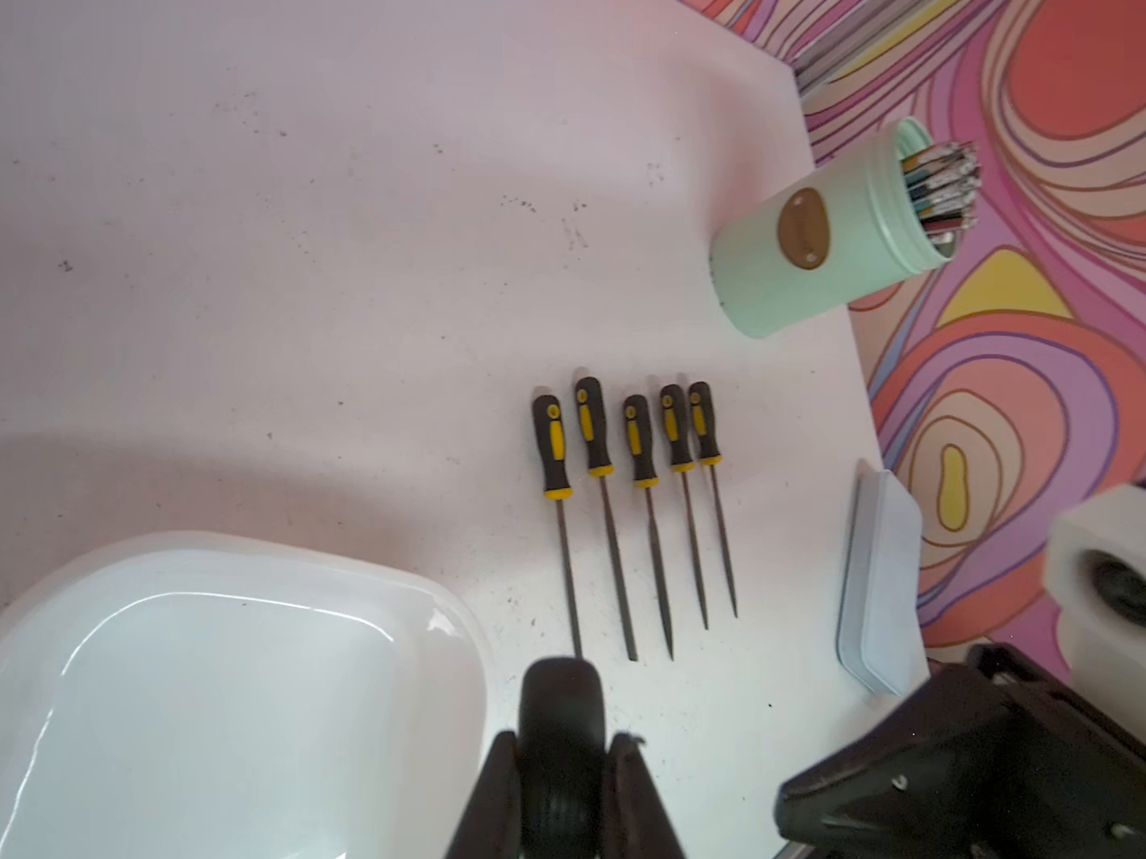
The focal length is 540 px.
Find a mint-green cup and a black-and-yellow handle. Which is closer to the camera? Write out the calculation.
Mint-green cup: pixel (794, 266), depth ≈ 42.8 cm
Black-and-yellow handle: pixel (547, 407), depth ≈ 33.5 cm
Comparison: 33.5 < 42.8
Closer: black-and-yellow handle
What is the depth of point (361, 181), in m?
0.300
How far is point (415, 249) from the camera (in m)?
0.312
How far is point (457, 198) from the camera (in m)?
0.336
